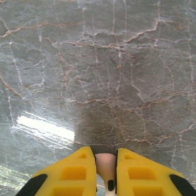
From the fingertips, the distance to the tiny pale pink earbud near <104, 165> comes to 6 millimetres.
